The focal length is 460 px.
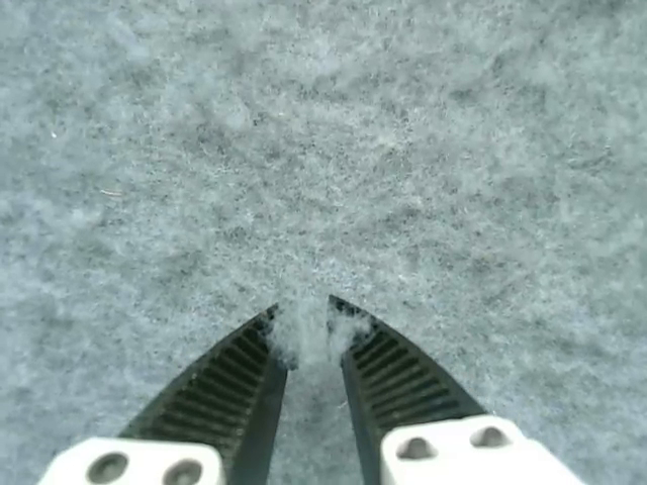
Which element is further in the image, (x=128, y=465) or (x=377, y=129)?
(x=377, y=129)

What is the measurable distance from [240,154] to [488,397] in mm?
106

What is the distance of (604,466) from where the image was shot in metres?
0.135

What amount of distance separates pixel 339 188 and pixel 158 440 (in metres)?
0.088

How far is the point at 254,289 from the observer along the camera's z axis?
0.140m

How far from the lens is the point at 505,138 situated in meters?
0.144

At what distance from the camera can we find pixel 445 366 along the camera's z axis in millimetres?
138

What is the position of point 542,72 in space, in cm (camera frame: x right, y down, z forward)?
(7.0, -5.4, 14.6)

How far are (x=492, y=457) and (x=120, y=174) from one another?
5.04 inches

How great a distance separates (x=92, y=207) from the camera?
5.62 inches

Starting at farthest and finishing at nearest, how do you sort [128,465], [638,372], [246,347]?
[638,372], [246,347], [128,465]

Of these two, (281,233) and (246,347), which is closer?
(246,347)

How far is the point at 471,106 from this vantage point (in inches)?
5.71

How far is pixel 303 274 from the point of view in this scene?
0.140 metres

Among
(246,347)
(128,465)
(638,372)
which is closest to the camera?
(128,465)

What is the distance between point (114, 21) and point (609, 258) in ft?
0.569

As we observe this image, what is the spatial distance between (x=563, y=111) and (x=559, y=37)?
2.5 centimetres

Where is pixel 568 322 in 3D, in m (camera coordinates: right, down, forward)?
(0.074, 0.024, 0.138)

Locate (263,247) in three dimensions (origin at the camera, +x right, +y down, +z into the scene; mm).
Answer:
(-19, 1, 141)

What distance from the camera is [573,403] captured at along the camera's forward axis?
0.448 ft

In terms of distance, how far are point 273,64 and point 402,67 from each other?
0.136 feet

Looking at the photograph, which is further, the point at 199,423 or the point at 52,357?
the point at 52,357

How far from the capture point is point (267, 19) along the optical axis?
0.485 feet
